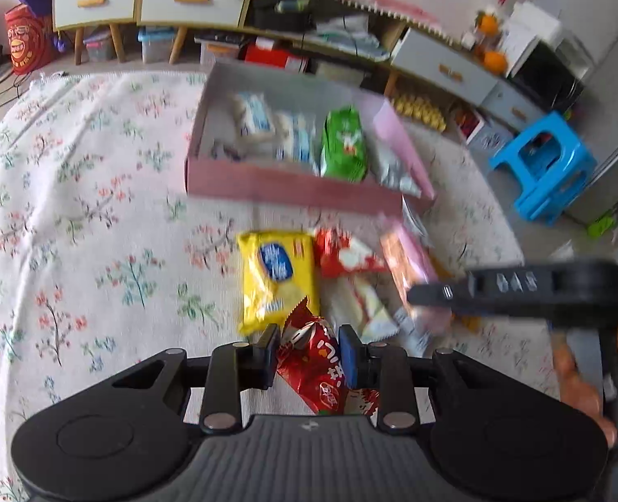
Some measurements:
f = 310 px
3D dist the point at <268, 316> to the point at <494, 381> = 5.8 inches
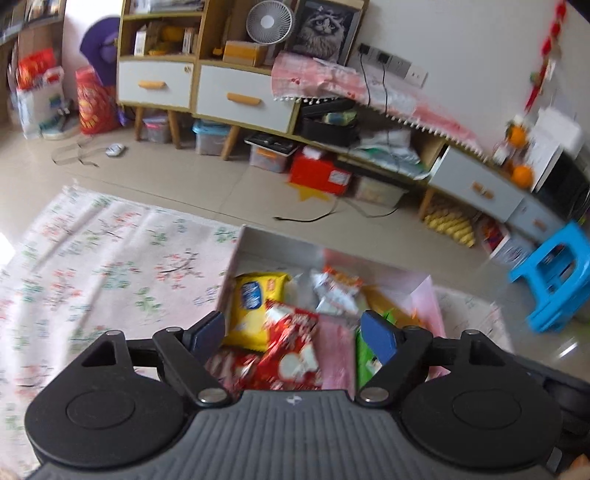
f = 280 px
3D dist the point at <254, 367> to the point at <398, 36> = 46.9 inches
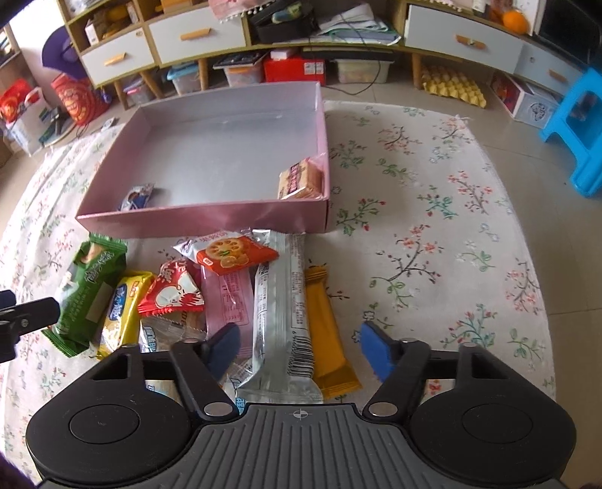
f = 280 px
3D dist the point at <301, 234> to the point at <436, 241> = 4.6 inches
